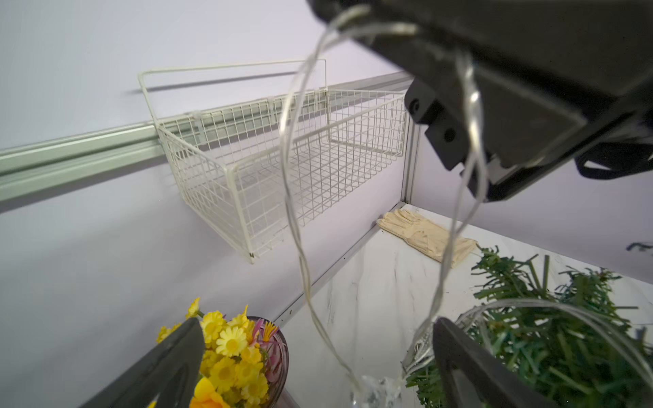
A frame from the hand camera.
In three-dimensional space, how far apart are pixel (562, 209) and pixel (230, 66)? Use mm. 813 mm
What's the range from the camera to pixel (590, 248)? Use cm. 57.8 cm
